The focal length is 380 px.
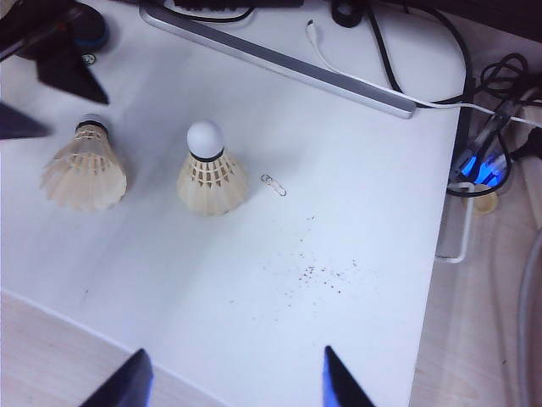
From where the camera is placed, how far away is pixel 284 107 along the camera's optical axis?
0.39 metres

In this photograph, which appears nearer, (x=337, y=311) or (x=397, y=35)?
(x=337, y=311)

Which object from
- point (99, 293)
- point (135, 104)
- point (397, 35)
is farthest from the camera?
point (397, 35)

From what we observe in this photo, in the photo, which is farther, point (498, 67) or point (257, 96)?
point (498, 67)

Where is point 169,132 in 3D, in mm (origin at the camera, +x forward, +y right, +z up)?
(368, -101, 66)

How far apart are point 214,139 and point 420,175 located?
0.20 m

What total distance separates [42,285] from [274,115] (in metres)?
0.25

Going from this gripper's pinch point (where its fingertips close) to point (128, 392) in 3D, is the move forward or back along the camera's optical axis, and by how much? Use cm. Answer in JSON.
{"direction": "back", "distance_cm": 1.8}

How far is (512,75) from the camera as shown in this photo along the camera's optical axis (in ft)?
1.52

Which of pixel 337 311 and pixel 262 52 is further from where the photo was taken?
pixel 262 52

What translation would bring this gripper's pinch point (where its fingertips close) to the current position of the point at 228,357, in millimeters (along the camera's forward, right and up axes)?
(192, -26, -78)

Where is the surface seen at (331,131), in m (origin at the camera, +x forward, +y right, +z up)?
(0.382, 0.055, 0.071)

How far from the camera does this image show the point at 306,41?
0.43 m

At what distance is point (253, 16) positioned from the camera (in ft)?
1.45

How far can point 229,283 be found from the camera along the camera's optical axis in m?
0.31

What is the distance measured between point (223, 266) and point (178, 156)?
114mm

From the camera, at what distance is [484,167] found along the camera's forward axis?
0.43 metres

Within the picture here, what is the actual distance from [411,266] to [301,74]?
0.22m

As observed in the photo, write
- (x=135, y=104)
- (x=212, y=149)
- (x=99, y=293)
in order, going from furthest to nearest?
(x=135, y=104) > (x=99, y=293) > (x=212, y=149)

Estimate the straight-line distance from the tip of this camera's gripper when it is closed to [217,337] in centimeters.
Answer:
21.1

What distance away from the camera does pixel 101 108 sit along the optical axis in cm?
37.3

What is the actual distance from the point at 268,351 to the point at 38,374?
19.8 centimetres

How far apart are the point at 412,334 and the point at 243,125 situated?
23.9cm

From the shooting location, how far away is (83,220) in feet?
1.06

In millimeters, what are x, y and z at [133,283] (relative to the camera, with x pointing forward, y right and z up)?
(305, -112, -64)

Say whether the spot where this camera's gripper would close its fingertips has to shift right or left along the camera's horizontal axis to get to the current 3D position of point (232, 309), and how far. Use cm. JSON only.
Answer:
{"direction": "left", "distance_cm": 2.5}

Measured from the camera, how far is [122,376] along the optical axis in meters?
0.08
